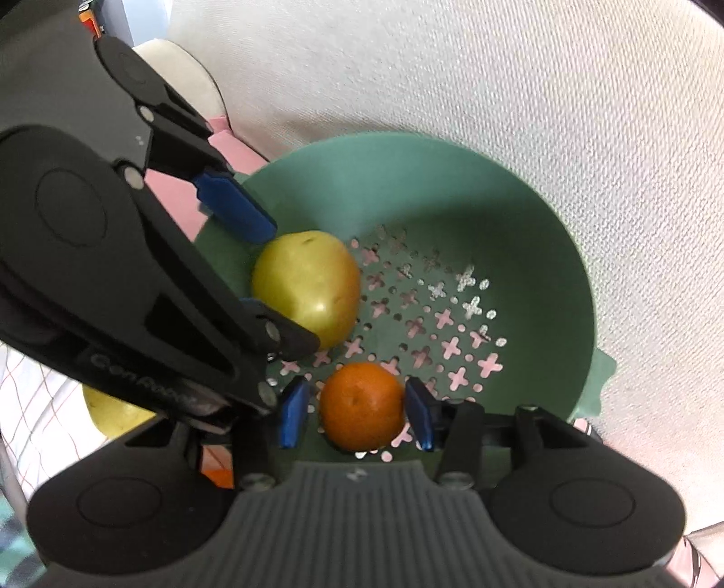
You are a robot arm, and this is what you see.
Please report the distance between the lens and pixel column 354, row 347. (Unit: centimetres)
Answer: 20.6cm
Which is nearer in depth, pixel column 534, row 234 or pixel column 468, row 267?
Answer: Pixel column 534, row 234
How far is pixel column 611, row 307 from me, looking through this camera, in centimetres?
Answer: 16.3cm
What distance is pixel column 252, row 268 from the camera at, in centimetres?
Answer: 19.0cm
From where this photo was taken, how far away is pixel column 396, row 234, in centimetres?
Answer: 23.3cm
